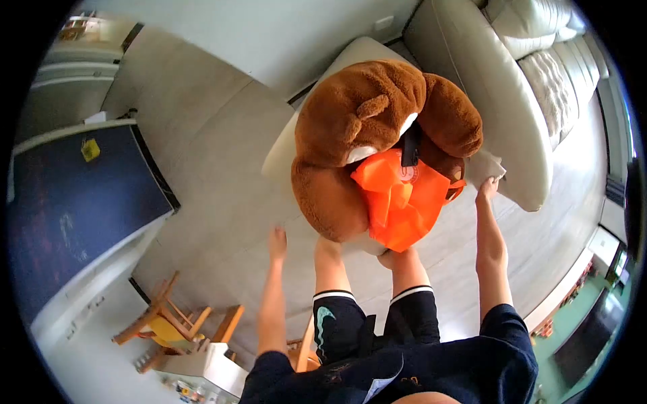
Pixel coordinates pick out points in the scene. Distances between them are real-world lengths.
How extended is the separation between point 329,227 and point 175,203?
51.83 inches

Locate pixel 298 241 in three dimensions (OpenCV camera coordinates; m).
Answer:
(-0.164, 0.205, 1.307)

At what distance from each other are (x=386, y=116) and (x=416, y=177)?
31.3 cm

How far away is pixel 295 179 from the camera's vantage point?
0.515 meters

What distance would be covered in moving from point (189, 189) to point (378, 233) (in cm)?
128.5

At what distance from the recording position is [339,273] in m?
0.668

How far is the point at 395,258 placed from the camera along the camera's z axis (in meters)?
0.699

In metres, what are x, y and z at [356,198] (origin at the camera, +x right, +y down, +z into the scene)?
(0.091, -0.029, 0.573)

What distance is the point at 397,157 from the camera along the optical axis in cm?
55.5

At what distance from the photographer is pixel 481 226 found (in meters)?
0.427

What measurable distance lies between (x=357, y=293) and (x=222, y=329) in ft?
3.713

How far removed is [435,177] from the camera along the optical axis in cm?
57.6

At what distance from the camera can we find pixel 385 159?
0.511m

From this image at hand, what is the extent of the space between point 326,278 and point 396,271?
0.823 feet

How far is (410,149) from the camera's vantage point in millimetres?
583

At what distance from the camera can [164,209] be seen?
4.112 feet

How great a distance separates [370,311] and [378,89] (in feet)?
4.945

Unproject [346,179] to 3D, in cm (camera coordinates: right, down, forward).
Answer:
(6.0, -8.0, 55.2)
